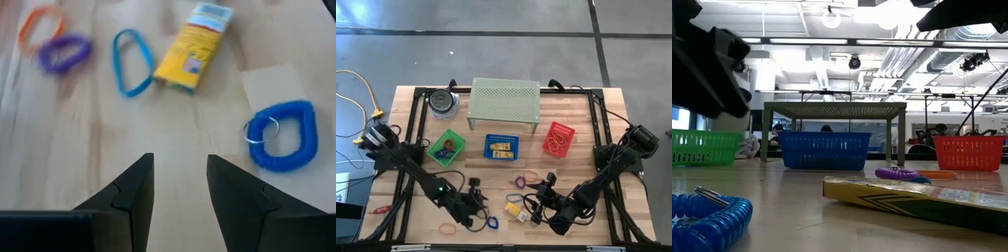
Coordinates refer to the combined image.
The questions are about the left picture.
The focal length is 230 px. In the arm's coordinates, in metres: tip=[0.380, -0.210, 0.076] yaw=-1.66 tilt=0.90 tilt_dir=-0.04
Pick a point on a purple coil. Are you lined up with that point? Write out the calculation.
Purple coil: pixel (64, 54)
Going straight down, the gripper lands at: (179, 196)
Offset right in the picture ≈ -0.108 m
Offset up in the picture ≈ 0.141 m
Picture right, in the arm's axes = (cos(yaw), sin(yaw)) = (cos(-1.66), sin(-1.66)) = (-0.089, -0.996)
Picture up, in the arm's axes = (-sin(yaw), cos(yaw)) = (0.996, -0.089)
Move = offset right · picture right + offset up · picture up = -0.108 · (-0.089, -0.996) + 0.141 · (0.996, -0.089) = (0.150, 0.095) m
New position = tip + move = (0.380, -0.210) + (0.150, 0.095) = (0.530, -0.115) m
Distance to move = √(0.150² + 0.095²) = 0.178 m
Lined up (within 0.02 m)? 0.178 ≥ 0.02, so no
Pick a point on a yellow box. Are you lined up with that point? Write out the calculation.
Yellow box: pixel (194, 48)
Going straight down, the gripper lands at: (179, 196)
Offset right in the picture ≈ 0.018 m
Offset up in the picture ≈ 0.116 m
Picture right, in the arm's axes = (cos(yaw), sin(yaw)) = (cos(-1.66), sin(-1.66)) = (-0.089, -0.996)
Picture up, in the arm's axes = (-sin(yaw), cos(yaw)) = (0.996, -0.089)
Move = offset right · picture right + offset up · picture up = 0.018 · (-0.089, -0.996) + 0.116 · (0.996, -0.089) = (0.114, -0.028) m
New position = tip + move = (0.380, -0.210) + (0.114, -0.028) = (0.494, -0.238) m
Distance to move = √(0.114² + (-0.028)²) = 0.117 m
Lined up (within 0.02 m)? 0.117 ≥ 0.02, so no
